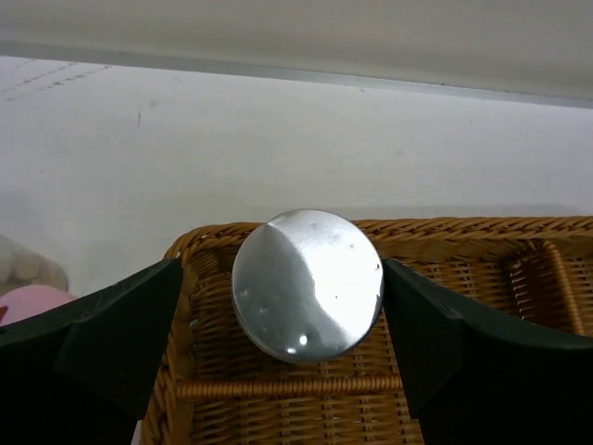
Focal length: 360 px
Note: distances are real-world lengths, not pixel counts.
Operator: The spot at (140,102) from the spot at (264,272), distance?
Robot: 298 millimetres
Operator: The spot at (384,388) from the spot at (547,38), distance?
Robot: 378 millimetres
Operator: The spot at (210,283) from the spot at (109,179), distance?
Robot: 139 millimetres
